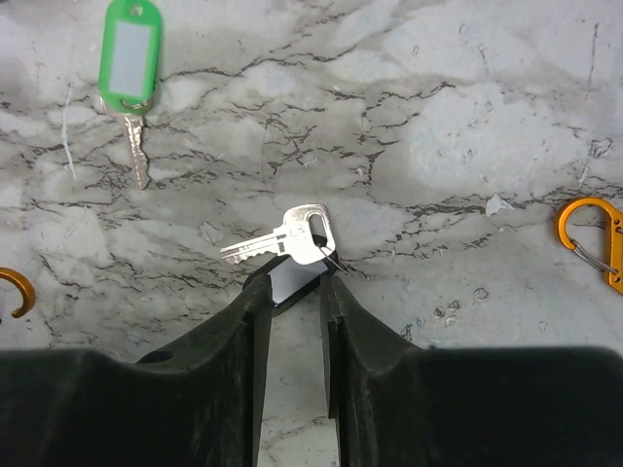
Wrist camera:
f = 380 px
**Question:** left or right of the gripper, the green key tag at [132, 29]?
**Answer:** My answer: left.

